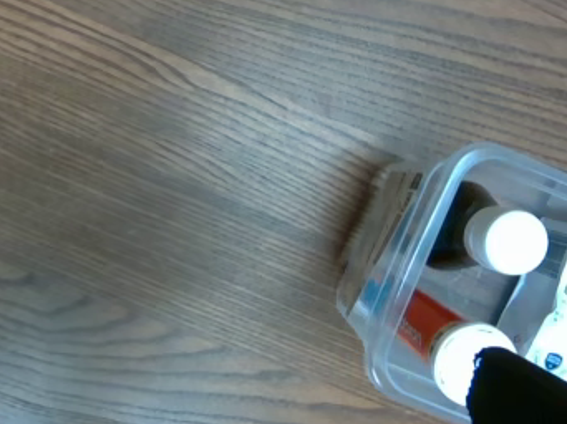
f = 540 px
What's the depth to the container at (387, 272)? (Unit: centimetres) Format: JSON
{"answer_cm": 27.7}
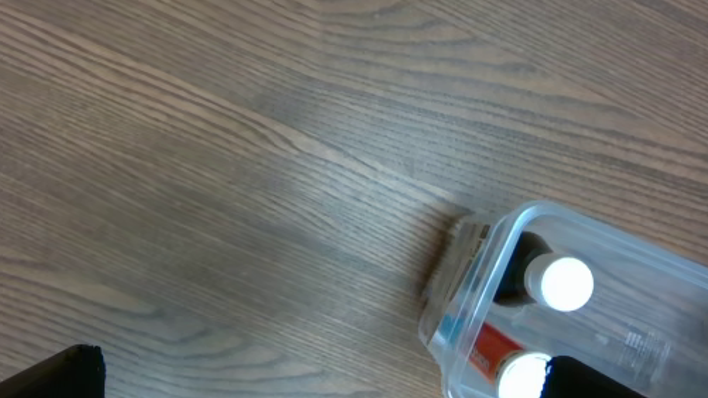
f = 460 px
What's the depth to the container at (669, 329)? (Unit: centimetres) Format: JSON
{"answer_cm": 37.7}
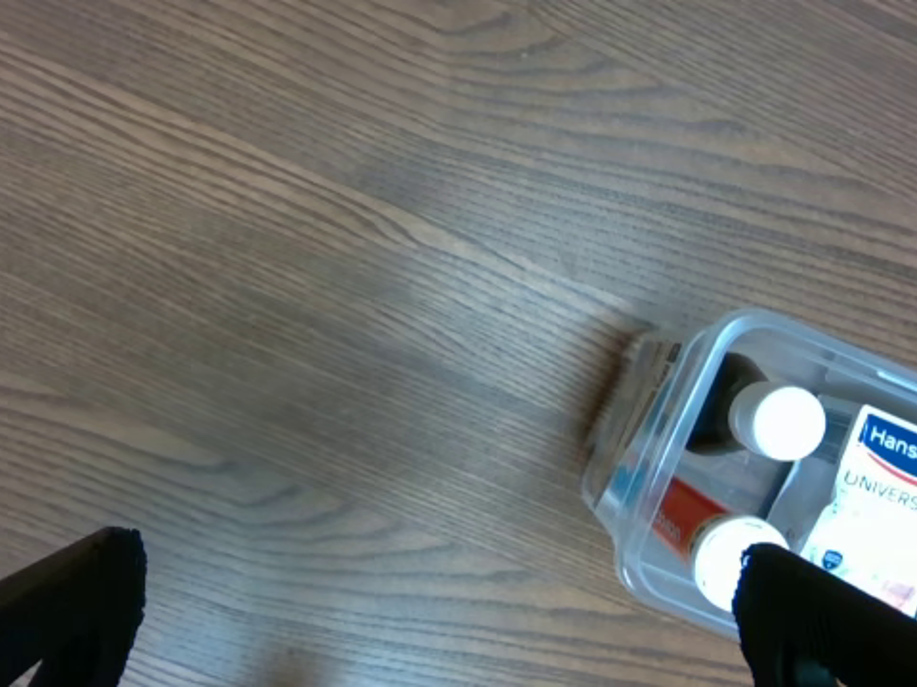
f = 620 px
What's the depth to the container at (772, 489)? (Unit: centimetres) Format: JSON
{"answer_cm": 36.5}
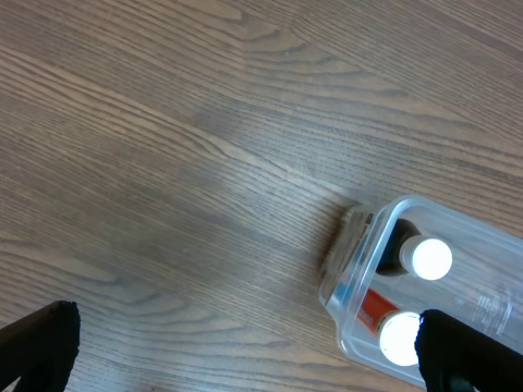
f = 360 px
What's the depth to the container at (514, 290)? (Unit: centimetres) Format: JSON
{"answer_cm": 38.0}
